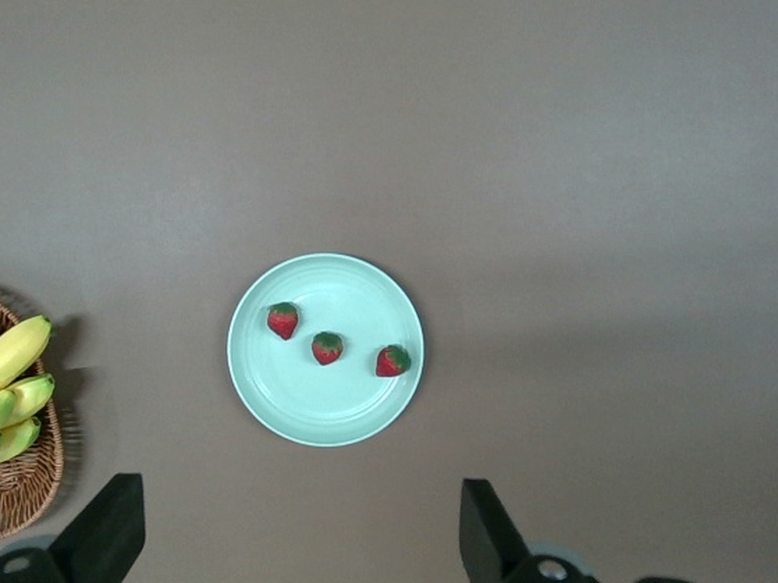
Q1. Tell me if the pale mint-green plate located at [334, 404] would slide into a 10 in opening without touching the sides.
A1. Yes.

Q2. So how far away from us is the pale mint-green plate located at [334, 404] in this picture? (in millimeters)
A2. 572 mm.

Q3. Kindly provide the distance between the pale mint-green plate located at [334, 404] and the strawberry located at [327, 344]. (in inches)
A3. 2.9 in.

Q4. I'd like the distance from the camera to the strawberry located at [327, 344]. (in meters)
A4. 0.540 m.

